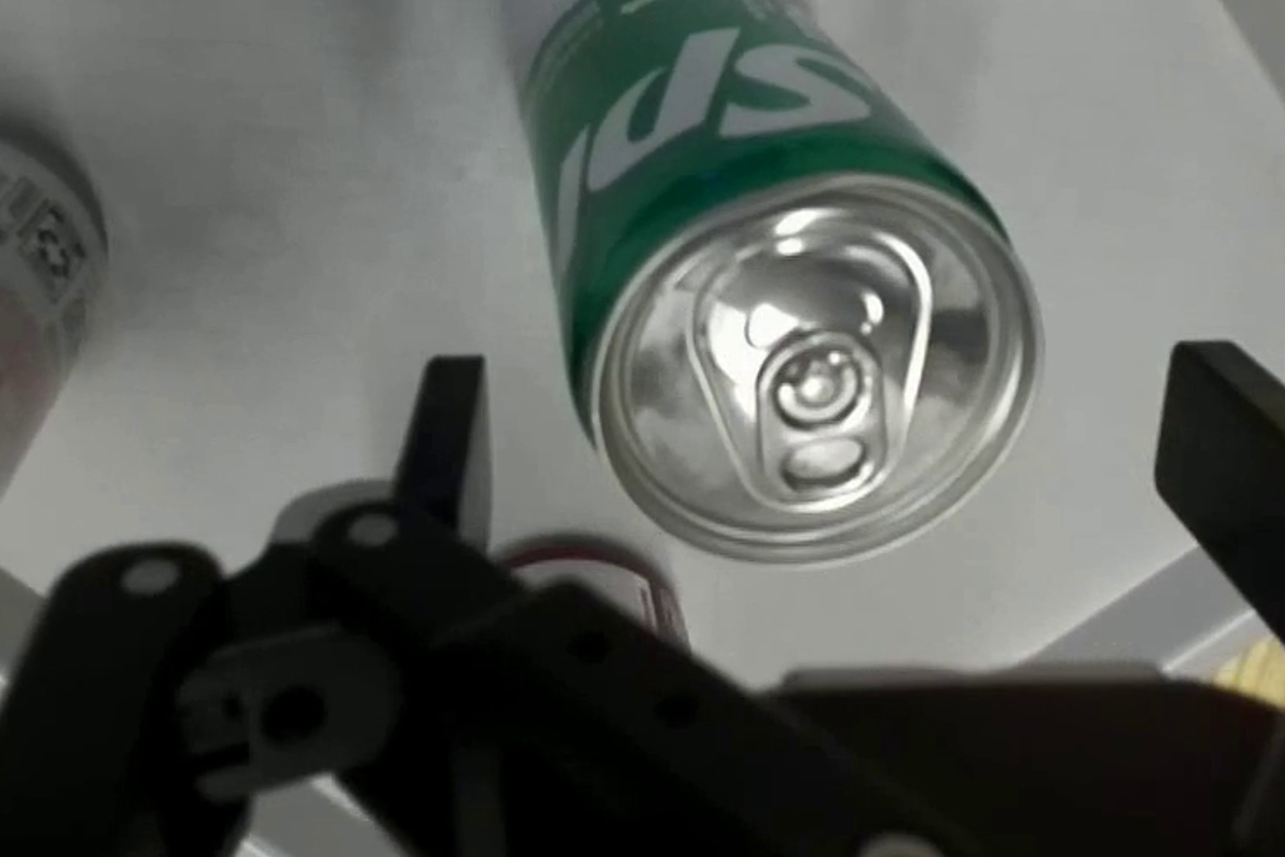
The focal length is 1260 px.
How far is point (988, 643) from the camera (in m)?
0.303
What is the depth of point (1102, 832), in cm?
8.3
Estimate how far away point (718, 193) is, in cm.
14.6
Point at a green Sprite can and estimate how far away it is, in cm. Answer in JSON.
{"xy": [796, 308], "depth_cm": 14.7}
